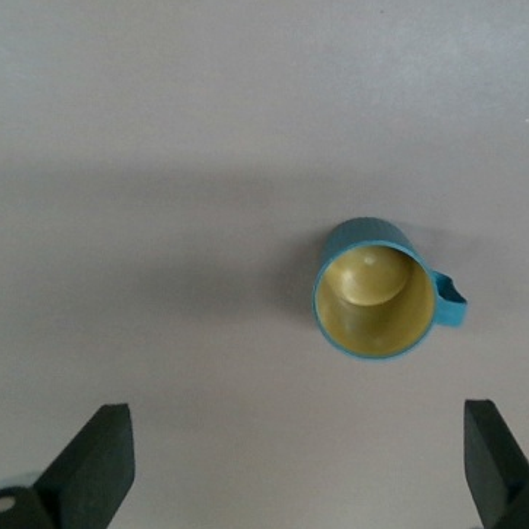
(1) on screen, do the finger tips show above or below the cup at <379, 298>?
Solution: The finger tips appear below the cup at <379, 298> in the picture.
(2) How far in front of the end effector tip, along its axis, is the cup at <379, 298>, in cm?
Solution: About 28.9 cm.
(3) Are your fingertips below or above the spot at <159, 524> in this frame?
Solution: The fingertips appear above the spot at <159, 524> in the frame.
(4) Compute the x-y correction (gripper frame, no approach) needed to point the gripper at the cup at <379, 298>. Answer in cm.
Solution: To line the gripper up with the cup at <379, 298> in its own frame, it should move 4.9 cm to the right and 4.8 cm down.
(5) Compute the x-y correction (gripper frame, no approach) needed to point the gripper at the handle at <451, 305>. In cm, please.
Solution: Shift 9.1 cm to the right and 3.3 cm down.
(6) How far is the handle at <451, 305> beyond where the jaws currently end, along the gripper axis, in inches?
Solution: 8.5 in more.
